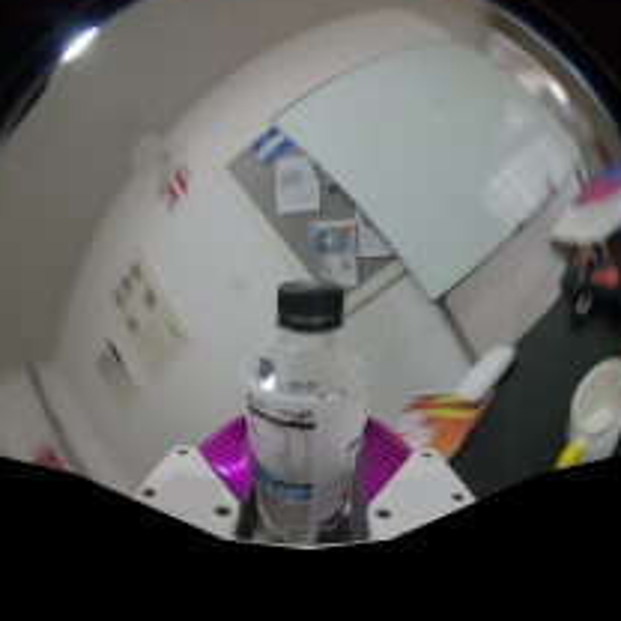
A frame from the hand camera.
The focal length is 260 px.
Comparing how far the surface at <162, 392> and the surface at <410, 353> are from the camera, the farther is the surface at <162, 392>.
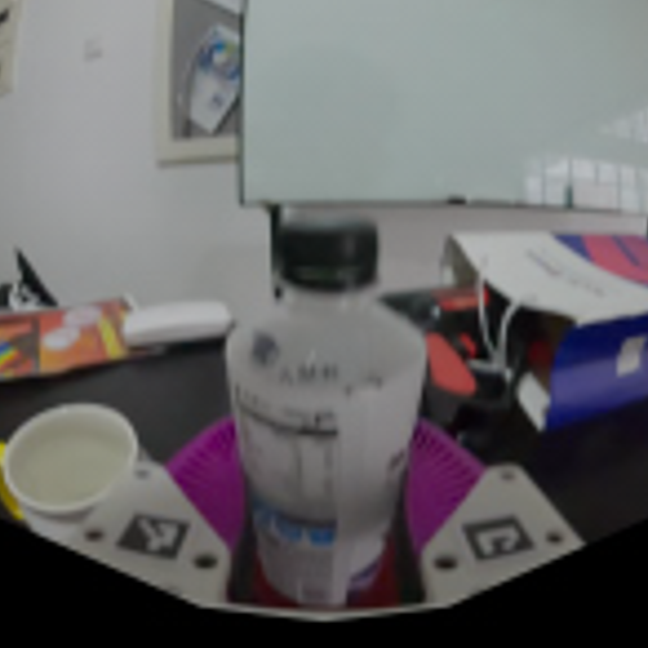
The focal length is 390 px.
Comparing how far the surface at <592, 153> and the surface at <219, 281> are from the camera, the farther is the surface at <219, 281>.
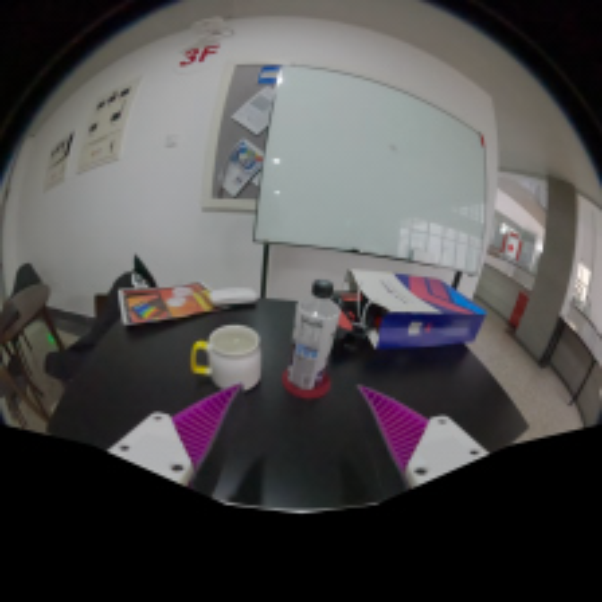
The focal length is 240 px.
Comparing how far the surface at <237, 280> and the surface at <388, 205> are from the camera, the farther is the surface at <237, 280>.
